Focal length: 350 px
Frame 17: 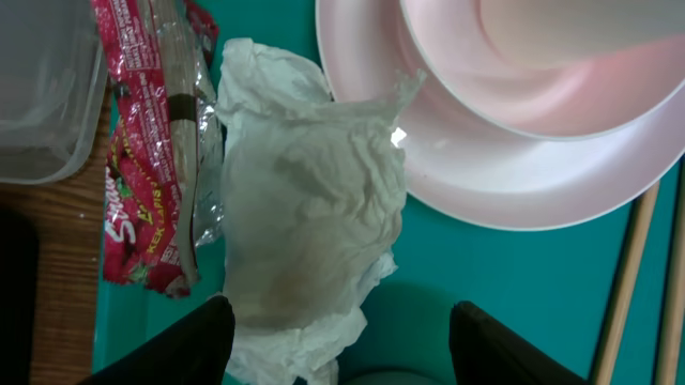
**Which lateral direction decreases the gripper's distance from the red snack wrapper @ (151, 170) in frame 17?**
Left

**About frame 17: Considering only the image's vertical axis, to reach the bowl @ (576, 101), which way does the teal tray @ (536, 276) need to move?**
Up

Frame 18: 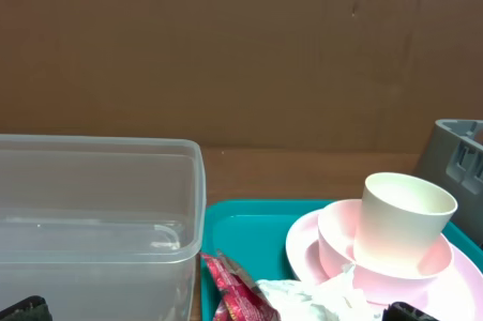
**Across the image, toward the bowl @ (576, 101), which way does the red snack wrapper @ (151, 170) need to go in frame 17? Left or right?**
Right

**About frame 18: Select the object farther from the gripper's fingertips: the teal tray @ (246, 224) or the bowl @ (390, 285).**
The teal tray

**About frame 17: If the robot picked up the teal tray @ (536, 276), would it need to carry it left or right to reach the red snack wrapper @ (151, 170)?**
Left

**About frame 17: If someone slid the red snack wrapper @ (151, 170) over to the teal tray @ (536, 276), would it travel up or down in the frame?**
Down

